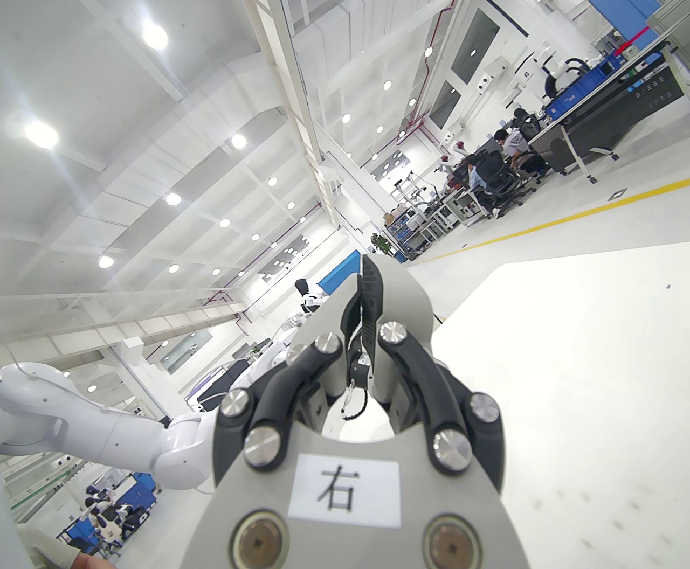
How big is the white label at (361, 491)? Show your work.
Physical size ≈ 2.2 cm
Opposite edges: (293, 486), (400, 495)
Size in the image = √((400 − 293)² + (495 − 486)²) = 107 px
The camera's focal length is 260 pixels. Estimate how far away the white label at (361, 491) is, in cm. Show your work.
Depth = focal length × physical size / size in the image = 260 × 2.2 / 107 = 5.3 cm
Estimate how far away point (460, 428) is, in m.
0.061
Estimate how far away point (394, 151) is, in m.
6.065
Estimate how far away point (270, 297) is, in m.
6.188
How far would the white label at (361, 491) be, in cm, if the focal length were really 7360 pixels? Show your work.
Depth = focal length × physical size / size in the image = 7360 × 2.2 / 107 = 151.3 cm
